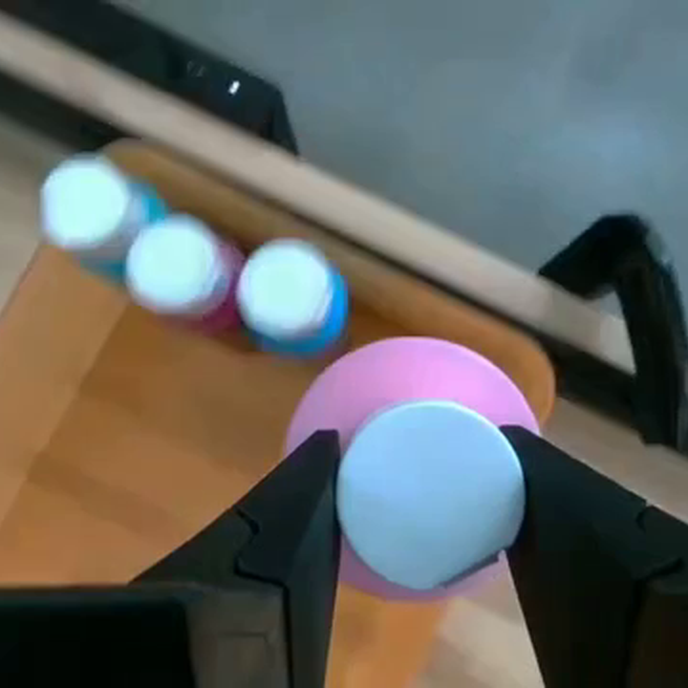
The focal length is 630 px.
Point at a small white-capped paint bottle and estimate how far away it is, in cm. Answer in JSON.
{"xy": [98, 207], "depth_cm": 18.5}
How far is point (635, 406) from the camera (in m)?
0.261
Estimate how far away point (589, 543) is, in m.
0.069
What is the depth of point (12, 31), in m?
0.297
